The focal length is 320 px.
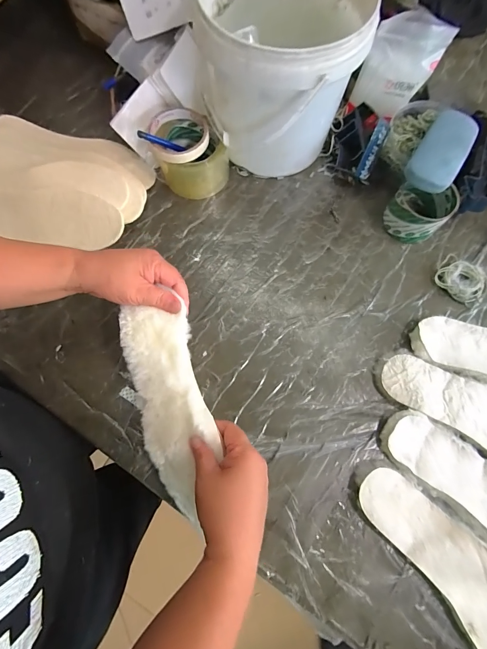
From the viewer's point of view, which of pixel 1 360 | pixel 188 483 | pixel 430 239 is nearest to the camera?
pixel 188 483

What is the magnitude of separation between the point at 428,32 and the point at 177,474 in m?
0.616

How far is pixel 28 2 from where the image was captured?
54.9 cm

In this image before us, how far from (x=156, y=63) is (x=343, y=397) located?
1.838 feet

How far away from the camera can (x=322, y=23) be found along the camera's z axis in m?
0.437

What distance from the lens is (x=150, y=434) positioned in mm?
366

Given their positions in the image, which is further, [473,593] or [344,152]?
[344,152]

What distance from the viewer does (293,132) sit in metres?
0.408

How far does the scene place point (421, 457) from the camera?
386 millimetres

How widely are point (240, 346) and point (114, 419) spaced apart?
191 mm

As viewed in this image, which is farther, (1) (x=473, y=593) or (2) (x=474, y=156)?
(2) (x=474, y=156)

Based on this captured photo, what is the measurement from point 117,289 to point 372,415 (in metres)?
0.351

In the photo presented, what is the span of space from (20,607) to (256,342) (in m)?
0.329

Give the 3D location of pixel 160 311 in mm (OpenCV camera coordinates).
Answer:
(-96, -15, 365)

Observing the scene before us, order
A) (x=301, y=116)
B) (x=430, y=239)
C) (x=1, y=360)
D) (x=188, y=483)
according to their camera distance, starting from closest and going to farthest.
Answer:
(x=188, y=483) < (x=301, y=116) < (x=1, y=360) < (x=430, y=239)

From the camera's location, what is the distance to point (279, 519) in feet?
1.249

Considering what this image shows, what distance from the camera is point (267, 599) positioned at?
100.9 cm

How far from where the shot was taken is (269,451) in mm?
402

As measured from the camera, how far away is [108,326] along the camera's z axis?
44.1 cm

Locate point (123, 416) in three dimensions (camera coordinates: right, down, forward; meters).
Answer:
(-0.157, 0.120, 0.413)

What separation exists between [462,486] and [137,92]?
0.682 metres

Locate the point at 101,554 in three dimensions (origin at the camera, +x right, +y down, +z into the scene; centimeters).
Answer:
(-18.7, 30.2, 41.5)

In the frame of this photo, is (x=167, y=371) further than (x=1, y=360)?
No
